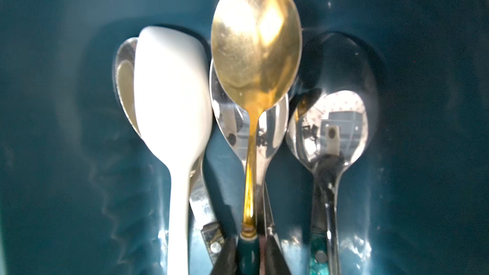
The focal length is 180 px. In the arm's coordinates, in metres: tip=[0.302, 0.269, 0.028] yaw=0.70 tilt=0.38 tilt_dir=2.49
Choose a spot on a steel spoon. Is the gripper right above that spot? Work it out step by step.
Steel spoon: pixel (275, 127)
Going straight down, the gripper lands at: (244, 246)
Offset right in the picture ≈ 0.015 m
Offset up in the picture ≈ 0.058 m
Picture right, in the arm's axes = (cos(yaw), sin(yaw)) = (cos(0.70), sin(0.70)) = (0.765, 0.644)
Picture up, in the arm's axes = (-sin(yaw), cos(yaw)) = (-0.644, 0.765)
Move = offset right × picture right + offset up × picture up = 0.015 × (0.765, 0.644) + 0.058 × (-0.644, 0.765) = (-0.026, 0.054) m
New position = tip + move = (0.302, 0.269) + (-0.026, 0.054) = (0.276, 0.323) m
Distance to move = √((-0.026)² + 0.054²) = 0.060 m
Lined up (within 0.02 m)? 0.060 ≥ 0.02, so no
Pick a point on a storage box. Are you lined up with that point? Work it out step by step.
Storage box: pixel (56, 149)
Going straight down, the gripper lands at: (244, 246)
Offset right in the picture ≈ -0.072 m
Offset up in the picture ≈ 0.049 m
Picture right, in the arm's axes = (cos(yaw), sin(yaw)) = (cos(0.70), sin(0.70)) = (0.765, 0.644)
Picture up, in the arm's axes = (-sin(yaw), cos(yaw)) = (-0.644, 0.765)
Move = offset right × picture right + offset up × picture up = -0.072 × (0.765, 0.644) + 0.049 × (-0.644, 0.765) = (-0.087, -0.009) m
New position = tip + move = (0.302, 0.269) + (-0.087, -0.009) = (0.215, 0.260) m
Distance to move = √((-0.087)² + (-0.009)²) = 0.087 m
Lined up (within 0.02 m)? 0.087 ≥ 0.02, so no
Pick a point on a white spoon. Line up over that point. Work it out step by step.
White spoon: pixel (172, 94)
Going straight down, the gripper lands at: (244, 246)
Offset right in the picture ≈ -0.035 m
Offset up in the picture ≈ 0.072 m
Picture right, in the arm's axes = (cos(yaw), sin(yaw)) = (cos(0.70), sin(0.70)) = (0.765, 0.644)
Picture up, in the arm's axes = (-sin(yaw), cos(yaw)) = (-0.644, 0.765)
Move = offset right × picture right + offset up × picture up = -0.035 × (0.765, 0.644) + 0.072 × (-0.644, 0.765) = (-0.073, 0.033) m
New position = tip + move = (0.302, 0.269) + (-0.073, 0.033) = (0.229, 0.302) m
Distance to move = √((-0.073)² + 0.033²) = 0.080 m
Lined up already (within 0.02 m)? 0.080 ≥ 0.02, so no
